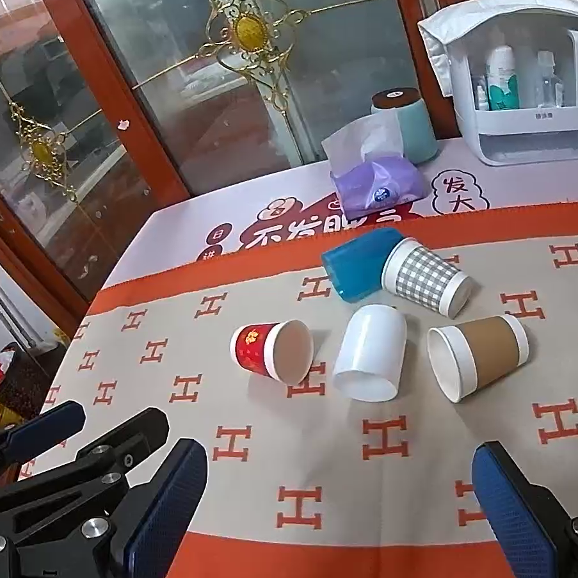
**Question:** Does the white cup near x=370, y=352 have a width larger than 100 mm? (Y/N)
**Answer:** N

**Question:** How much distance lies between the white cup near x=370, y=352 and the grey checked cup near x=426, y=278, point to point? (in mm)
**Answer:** 112 mm

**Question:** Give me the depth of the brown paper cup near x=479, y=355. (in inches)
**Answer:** 13.6 in

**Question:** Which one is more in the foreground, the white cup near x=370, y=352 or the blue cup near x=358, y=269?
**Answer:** The white cup

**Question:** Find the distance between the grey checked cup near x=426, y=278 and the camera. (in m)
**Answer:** 0.427 m

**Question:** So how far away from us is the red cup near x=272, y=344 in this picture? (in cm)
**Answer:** 41.2 cm

